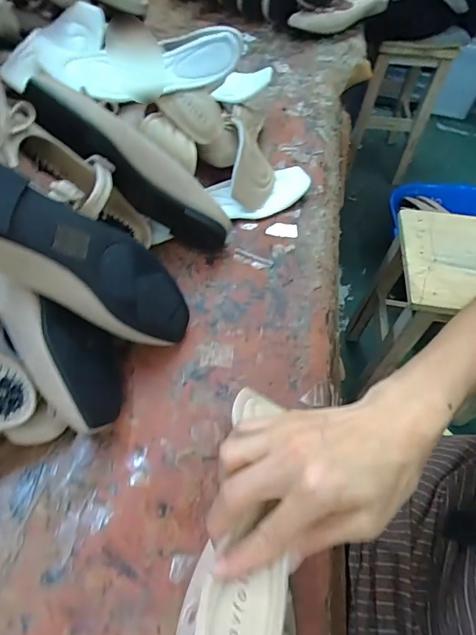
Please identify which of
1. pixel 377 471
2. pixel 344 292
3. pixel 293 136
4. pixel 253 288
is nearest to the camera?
pixel 377 471

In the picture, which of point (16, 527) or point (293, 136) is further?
point (293, 136)

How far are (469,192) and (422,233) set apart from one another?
0.796m

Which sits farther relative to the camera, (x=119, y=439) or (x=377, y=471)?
(x=119, y=439)

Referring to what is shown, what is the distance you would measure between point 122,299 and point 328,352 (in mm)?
217

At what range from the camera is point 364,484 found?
0.230 meters

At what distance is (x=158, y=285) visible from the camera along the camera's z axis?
39.8cm

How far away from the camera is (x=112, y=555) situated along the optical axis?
326mm

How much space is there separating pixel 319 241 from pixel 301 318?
0.119 m

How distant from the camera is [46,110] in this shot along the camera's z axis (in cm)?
40.2

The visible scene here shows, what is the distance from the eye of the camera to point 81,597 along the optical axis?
1.017 ft

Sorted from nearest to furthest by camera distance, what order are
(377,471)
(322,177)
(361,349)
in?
(377,471) → (322,177) → (361,349)

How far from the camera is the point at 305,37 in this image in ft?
2.539

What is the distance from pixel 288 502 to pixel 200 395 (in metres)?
0.185

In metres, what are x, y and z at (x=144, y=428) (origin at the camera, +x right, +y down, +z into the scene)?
(-0.086, 0.102, 0.383)

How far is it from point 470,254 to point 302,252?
47.5 centimetres

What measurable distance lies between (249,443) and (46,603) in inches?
8.05

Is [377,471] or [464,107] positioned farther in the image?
[464,107]

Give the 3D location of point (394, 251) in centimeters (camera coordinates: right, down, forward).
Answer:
(34.5, -14.6, 91.6)

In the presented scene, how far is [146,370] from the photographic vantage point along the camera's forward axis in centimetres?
42.0

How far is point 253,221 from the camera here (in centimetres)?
53.5

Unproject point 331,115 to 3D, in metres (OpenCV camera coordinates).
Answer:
(0.153, -0.331, 0.682)

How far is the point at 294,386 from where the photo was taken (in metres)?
0.412
